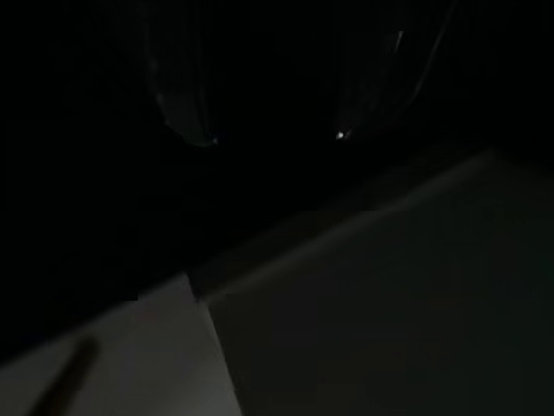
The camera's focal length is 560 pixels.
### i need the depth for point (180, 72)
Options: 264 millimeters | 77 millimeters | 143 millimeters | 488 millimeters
77 millimeters

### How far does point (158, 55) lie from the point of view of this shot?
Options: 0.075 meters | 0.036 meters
0.075 meters

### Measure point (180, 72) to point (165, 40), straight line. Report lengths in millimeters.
6 millimeters

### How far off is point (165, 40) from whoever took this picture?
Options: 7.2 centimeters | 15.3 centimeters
7.2 centimeters

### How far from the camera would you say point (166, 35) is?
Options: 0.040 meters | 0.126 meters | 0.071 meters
0.071 meters

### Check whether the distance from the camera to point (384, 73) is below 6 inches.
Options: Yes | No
Yes

